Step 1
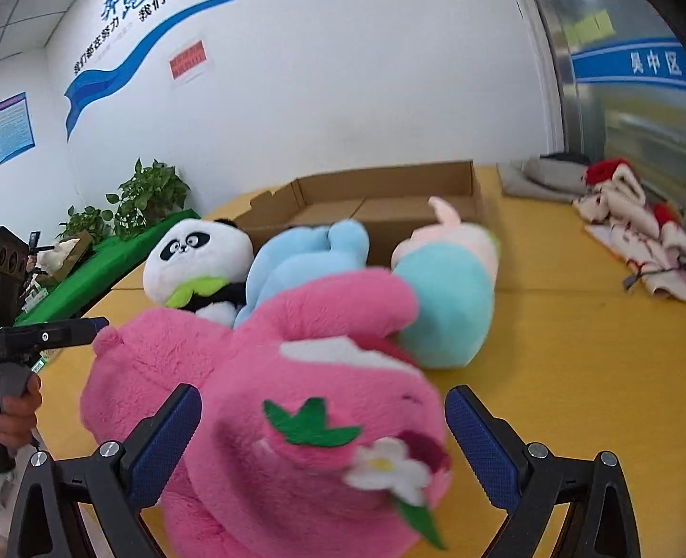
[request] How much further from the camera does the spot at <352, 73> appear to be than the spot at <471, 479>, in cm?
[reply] 74.7 cm
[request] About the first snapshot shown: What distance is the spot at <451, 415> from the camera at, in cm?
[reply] 10.1 cm
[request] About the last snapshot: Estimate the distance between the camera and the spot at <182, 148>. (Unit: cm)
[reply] 124.0 cm
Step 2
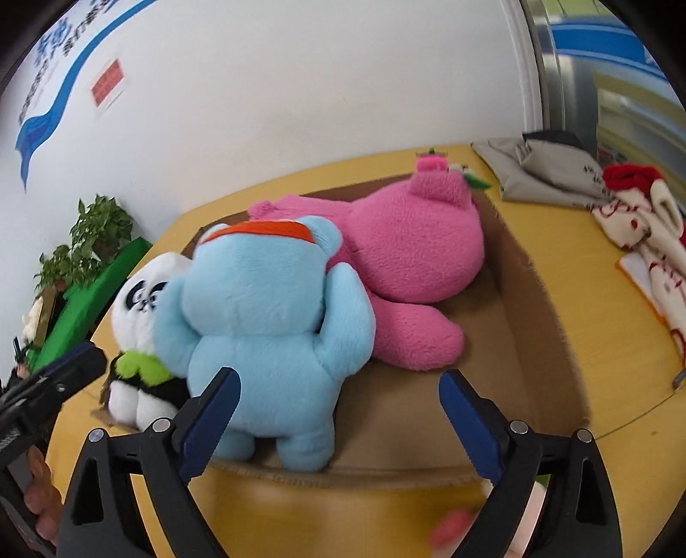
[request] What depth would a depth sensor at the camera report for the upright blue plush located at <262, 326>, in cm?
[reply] 17.1 cm
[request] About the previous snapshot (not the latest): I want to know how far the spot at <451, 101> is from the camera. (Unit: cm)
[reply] 85.5 cm
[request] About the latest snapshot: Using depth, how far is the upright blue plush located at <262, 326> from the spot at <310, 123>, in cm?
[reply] 74.7 cm
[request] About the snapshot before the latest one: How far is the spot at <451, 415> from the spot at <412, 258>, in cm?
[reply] 15.5 cm
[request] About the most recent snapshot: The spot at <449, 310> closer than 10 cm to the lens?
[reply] no
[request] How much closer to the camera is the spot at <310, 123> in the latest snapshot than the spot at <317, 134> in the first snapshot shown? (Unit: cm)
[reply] 39.1 cm
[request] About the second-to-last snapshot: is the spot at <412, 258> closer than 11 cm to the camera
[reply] no
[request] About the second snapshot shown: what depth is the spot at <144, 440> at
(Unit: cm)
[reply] 5.7 cm
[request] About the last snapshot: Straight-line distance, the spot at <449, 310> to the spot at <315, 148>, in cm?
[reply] 70.8 cm
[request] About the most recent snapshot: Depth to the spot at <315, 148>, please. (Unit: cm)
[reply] 74.2 cm
